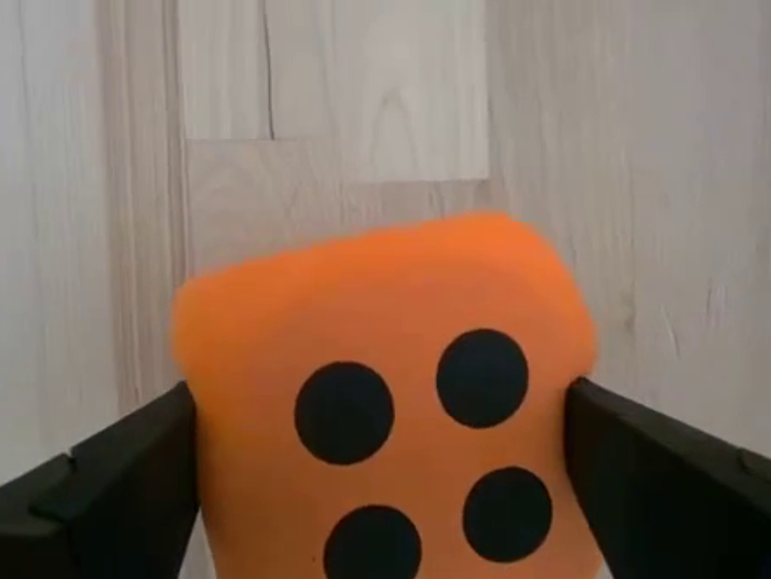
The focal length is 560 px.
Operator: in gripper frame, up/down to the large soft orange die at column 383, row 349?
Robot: 1.4 cm up
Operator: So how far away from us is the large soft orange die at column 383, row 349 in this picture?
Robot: 10.2 cm
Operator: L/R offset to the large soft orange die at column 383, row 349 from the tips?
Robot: 0.2 cm to the left
